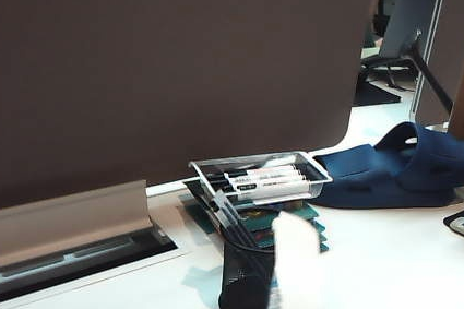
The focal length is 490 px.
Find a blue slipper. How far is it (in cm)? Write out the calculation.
Location: (415, 167)
Opposite edges: (396, 126), (398, 207)
Apparent size = √((398 - 396)² + (207 - 126)²) = 81 px
True size ≈ 13.5 cm
Depth = focal length × true size / apparent size = 490 × 13.5 / 81 = 81.7 cm
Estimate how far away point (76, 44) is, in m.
0.59
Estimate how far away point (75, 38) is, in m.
0.59
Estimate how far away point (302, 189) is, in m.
0.68
